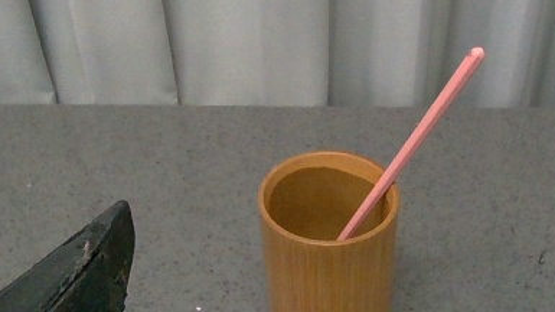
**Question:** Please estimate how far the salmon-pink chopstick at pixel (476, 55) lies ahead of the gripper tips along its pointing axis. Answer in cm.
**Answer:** Along the tool axis, the salmon-pink chopstick at pixel (476, 55) sits beyond the tool tip by 19.5 centimeters.

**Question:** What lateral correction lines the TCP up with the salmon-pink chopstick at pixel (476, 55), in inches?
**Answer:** Measured sideways from the fingers, the position of the salmon-pink chopstick at pixel (476, 55) is 3.1 inches to the right.

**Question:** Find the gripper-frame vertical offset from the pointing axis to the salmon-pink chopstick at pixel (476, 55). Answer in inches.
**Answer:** The TCP, moving up or down in the gripper's own frame to center on the salmon-pink chopstick at pixel (476, 55), needs to go 2.6 inches down.

